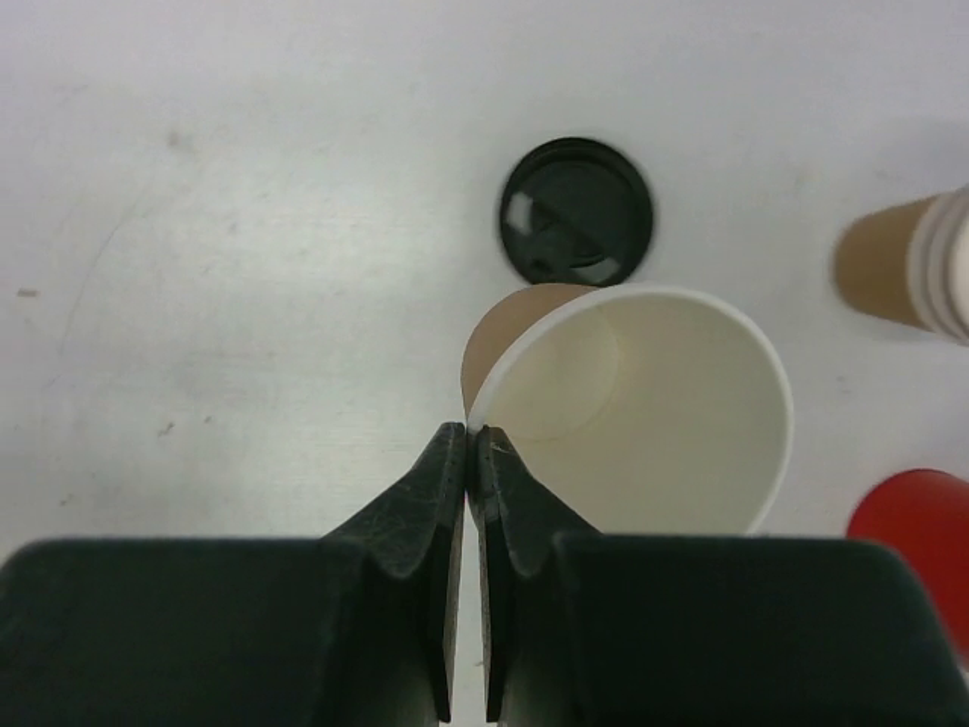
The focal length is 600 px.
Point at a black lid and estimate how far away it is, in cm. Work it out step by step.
Location: (577, 203)
Opposite edges: (500, 207), (653, 215)
Size in pixels = √((653 - 500)² + (215 - 207)²) = 153 px
Actual size ≈ 9.0 cm
Depth = focal length · actual size / size in pixels = 600 · 9.0 / 153 = 35.3 cm
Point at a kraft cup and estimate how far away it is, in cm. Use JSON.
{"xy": [641, 397], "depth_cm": 21.3}
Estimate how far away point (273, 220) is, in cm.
35.9
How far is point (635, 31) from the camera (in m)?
0.358
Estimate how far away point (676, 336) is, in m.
0.188
